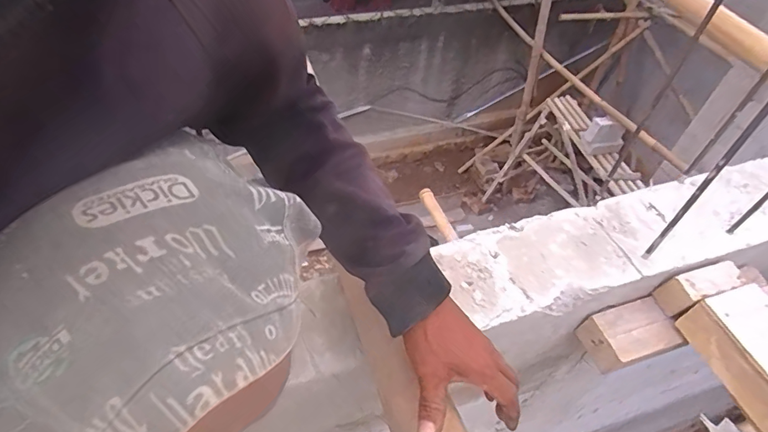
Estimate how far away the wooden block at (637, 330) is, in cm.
62.6
